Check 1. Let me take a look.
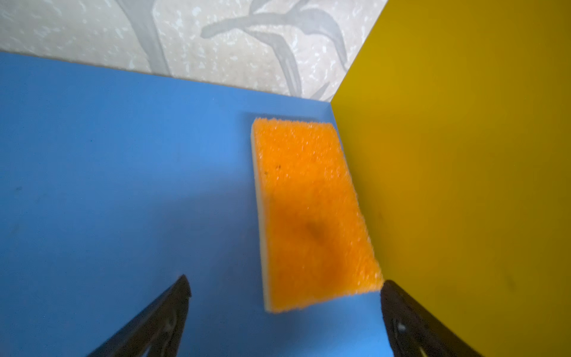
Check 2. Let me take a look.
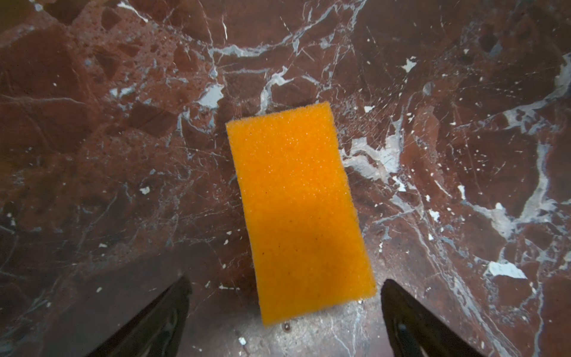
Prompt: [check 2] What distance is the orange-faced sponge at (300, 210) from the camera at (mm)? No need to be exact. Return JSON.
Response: {"estimate_mm": 122}

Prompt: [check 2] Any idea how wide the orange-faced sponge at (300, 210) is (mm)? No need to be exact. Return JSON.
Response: {"estimate_mm": 67}

